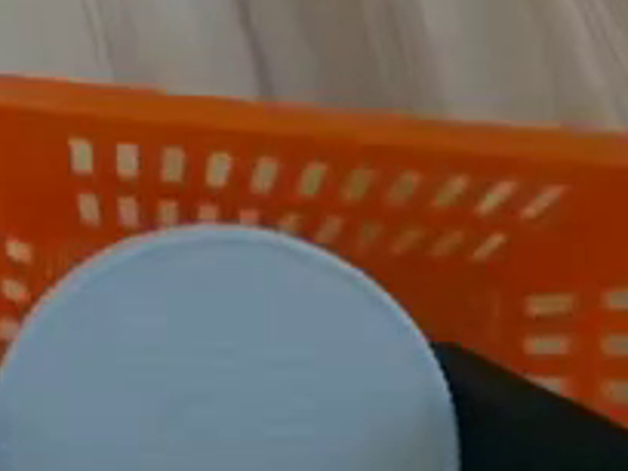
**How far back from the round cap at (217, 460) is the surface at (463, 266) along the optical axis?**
~88 mm

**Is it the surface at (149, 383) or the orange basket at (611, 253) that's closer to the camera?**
The surface at (149, 383)

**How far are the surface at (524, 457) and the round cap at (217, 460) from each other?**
~26 mm

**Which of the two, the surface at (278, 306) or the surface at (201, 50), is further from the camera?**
The surface at (201, 50)

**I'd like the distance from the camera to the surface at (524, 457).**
~85 mm

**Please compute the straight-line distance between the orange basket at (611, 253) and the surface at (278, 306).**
~81 mm

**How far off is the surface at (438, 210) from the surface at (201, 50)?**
~62 mm

